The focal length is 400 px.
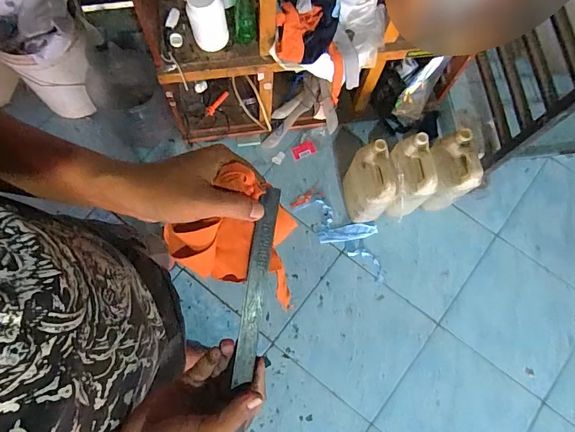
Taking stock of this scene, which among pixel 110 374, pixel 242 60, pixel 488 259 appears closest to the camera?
pixel 110 374

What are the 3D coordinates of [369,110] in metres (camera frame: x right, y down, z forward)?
(0.297, -0.386, 1.531)

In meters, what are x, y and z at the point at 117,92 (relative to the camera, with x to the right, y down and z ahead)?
(-0.629, -0.451, 1.449)

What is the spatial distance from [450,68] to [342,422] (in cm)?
121.0

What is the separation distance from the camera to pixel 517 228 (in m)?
1.495

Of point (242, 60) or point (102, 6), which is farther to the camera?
point (102, 6)

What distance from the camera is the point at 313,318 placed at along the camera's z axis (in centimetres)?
135.5

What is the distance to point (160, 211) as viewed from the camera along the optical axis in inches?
12.38

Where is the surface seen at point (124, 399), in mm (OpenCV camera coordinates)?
(-140, 157, 324)

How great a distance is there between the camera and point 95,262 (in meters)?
0.329

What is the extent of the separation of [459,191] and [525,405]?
720 mm

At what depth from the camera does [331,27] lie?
1.110 metres

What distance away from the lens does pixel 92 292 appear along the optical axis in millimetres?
304

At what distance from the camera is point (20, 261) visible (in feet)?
0.861

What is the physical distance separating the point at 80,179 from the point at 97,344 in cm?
13.1

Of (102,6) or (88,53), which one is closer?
(88,53)

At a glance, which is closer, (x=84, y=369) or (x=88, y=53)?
(x=84, y=369)

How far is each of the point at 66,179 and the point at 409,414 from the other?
130.5 centimetres

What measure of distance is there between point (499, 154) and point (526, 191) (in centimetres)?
26.6

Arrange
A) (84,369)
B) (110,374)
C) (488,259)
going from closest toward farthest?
1. (84,369)
2. (110,374)
3. (488,259)

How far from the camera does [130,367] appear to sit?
0.327 m

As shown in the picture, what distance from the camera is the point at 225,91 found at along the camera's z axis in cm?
149.9

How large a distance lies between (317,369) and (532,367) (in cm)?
70.9
